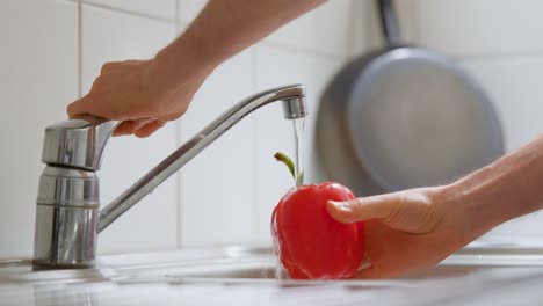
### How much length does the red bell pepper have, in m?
0.12 m

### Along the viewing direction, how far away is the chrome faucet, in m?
1.25 m

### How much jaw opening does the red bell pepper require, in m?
0.08 m

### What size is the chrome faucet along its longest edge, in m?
0.25 m

